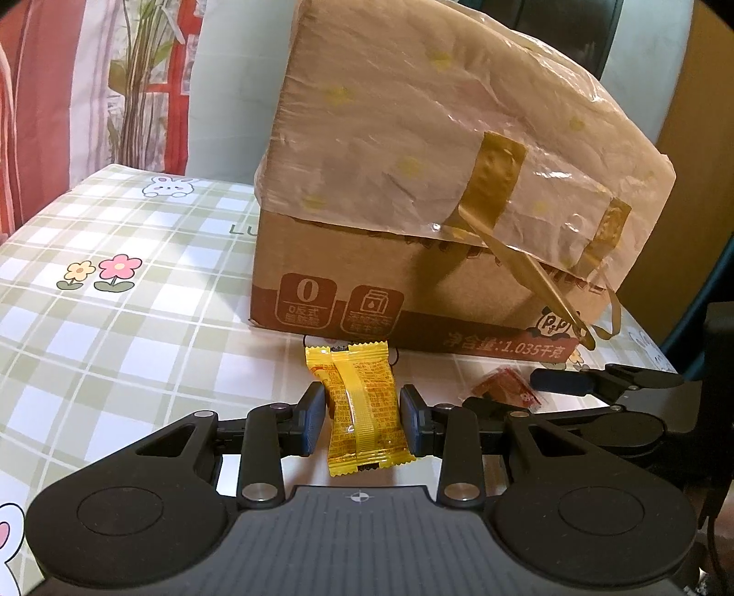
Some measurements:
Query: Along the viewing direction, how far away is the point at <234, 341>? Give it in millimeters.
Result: 215 mm
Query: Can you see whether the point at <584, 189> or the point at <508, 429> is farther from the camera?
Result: the point at <584, 189>
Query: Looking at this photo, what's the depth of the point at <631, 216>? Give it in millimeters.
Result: 185 mm
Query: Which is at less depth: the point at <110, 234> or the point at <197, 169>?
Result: the point at <110, 234>
